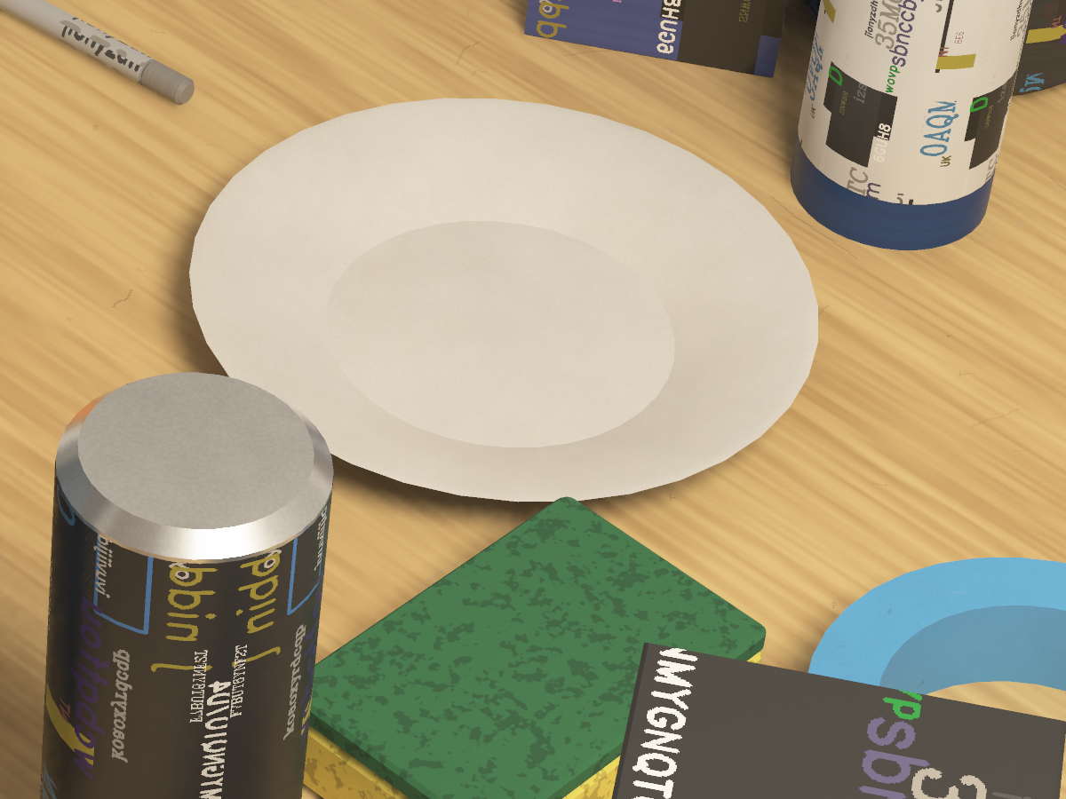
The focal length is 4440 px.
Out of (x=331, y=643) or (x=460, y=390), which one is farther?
(x=460, y=390)

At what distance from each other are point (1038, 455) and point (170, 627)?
30.6cm

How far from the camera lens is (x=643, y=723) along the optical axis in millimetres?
705

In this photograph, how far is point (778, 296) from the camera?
1088mm

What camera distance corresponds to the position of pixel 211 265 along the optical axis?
3.519 feet

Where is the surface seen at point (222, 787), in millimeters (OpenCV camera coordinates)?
(-61, 76, 870)

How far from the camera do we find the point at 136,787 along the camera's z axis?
0.87m

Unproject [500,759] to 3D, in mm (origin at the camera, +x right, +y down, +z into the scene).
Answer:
(-7, 77, 944)

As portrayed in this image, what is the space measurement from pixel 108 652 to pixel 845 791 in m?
0.20

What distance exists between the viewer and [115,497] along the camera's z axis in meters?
0.83

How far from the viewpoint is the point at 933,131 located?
1107 millimetres

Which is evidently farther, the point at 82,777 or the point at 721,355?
the point at 721,355

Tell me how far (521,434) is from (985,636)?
0.13 m

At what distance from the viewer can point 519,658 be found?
3.175 ft

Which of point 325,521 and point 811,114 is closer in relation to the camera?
point 325,521

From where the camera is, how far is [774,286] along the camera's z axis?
109.1 cm

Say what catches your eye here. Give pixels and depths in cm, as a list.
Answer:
- sponge (512, 668): 96.5 cm

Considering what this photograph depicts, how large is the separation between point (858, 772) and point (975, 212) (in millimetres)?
452
